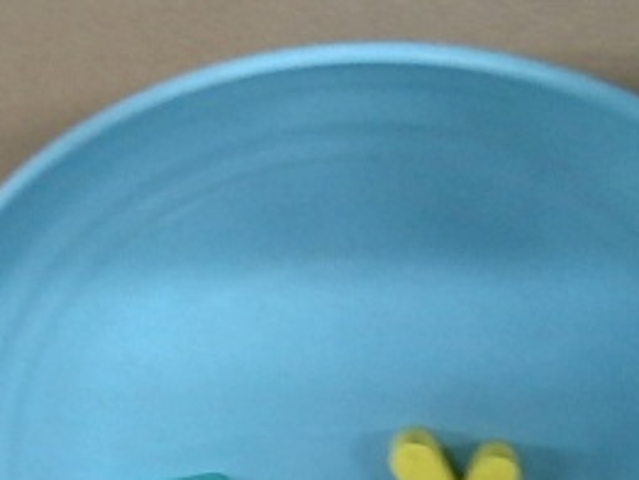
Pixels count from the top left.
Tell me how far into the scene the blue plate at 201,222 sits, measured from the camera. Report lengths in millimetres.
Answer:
180
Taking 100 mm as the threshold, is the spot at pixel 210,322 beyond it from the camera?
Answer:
Yes.
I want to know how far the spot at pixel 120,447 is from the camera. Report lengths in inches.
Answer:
7.6
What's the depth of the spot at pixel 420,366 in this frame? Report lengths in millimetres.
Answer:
183
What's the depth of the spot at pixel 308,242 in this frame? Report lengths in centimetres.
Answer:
18.0
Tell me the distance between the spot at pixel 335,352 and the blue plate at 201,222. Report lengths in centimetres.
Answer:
3.6
